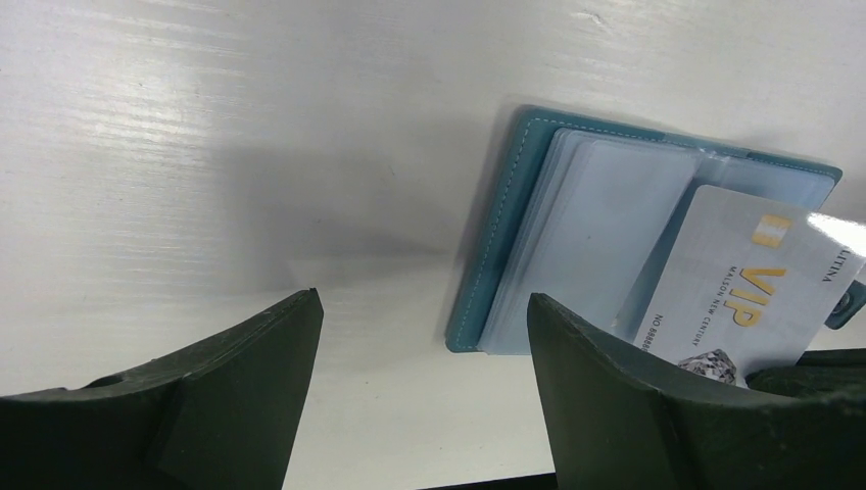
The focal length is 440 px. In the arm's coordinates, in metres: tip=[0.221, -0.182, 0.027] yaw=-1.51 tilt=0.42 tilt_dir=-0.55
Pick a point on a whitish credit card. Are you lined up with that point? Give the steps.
Whitish credit card: at (765, 262)
Spot straight below the gripper: (413, 267)
Error right in the picture ≈ 0.123 m
Error up in the picture ≈ 0.006 m
Picture right, in the arm's axes = (cos(yaw), sin(yaw)) = (cos(-1.51), sin(-1.51)) = (0.061, -0.998)
Picture up, in the arm's axes = (-sin(yaw), cos(yaw)) = (0.998, 0.061)
Move = error right × picture right + error up × picture up = 0.123 × (0.061, -0.998) + 0.006 × (0.998, 0.061) = (0.013, -0.122) m
Target = tip + move = (0.221, -0.182) + (0.013, -0.122) = (0.234, -0.304) m
Length of the move = √(0.013² + (-0.122)²) = 0.123 m
Lined up (within 0.02 m)? 0.123 ≥ 0.02, so no
